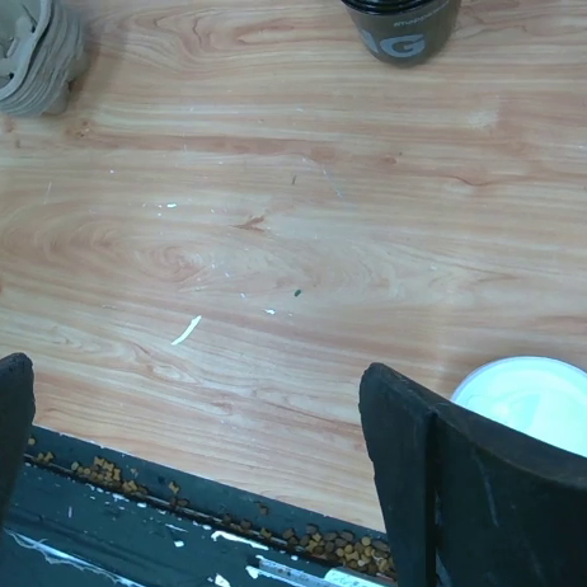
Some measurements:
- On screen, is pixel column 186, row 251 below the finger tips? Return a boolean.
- False
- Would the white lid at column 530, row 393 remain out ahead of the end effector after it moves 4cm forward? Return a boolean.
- True
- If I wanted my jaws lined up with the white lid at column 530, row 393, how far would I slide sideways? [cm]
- Right: 18.5cm
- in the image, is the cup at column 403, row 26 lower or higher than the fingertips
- Higher
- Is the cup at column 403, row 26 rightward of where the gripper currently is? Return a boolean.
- True
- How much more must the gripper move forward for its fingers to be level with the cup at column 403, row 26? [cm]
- 26.3cm
